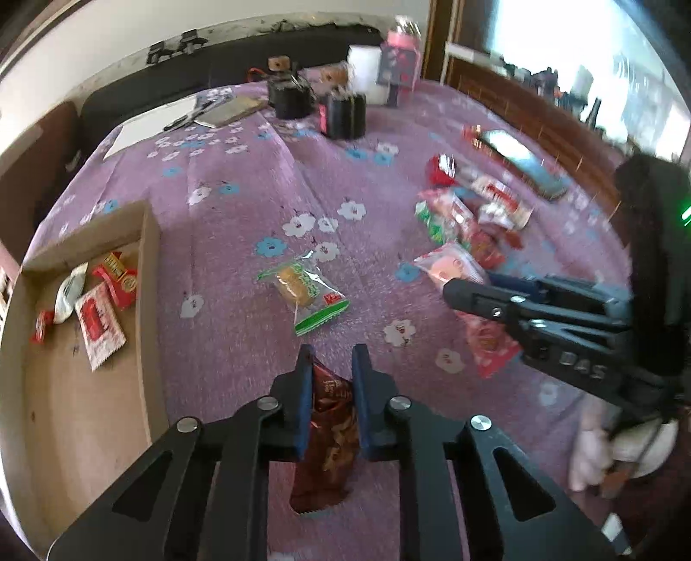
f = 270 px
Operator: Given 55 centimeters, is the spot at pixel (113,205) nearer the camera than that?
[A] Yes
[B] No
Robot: [A]
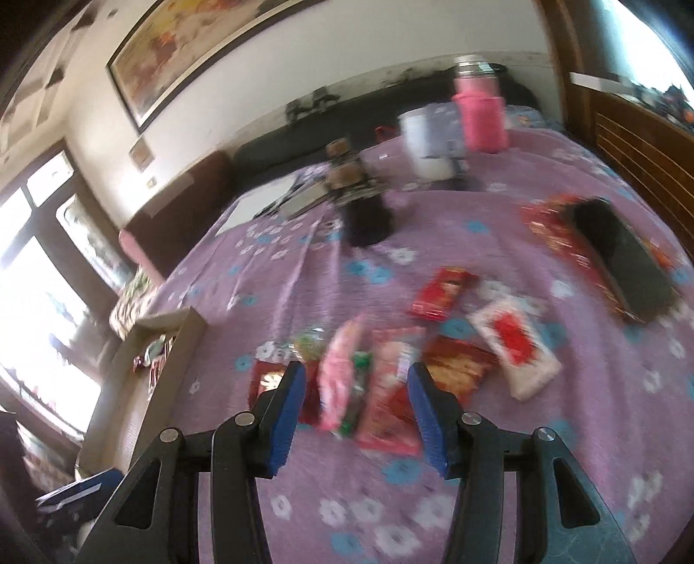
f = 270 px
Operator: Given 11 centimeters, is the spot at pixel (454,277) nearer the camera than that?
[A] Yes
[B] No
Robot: [B]
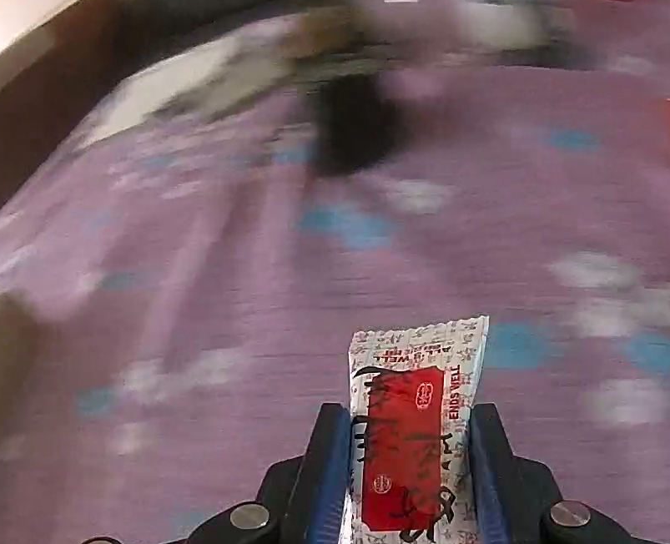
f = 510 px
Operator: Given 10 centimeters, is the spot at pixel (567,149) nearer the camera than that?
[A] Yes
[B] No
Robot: [B]
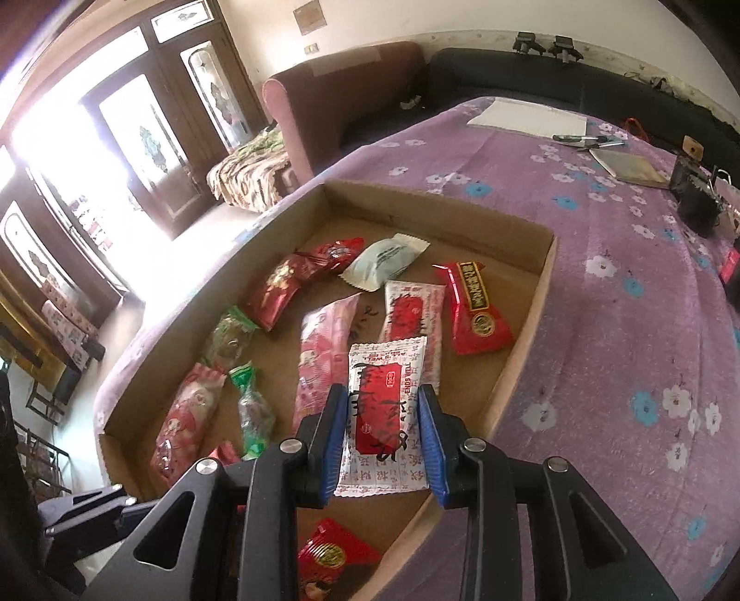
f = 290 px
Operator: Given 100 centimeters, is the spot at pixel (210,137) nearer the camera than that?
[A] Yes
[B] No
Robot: [B]
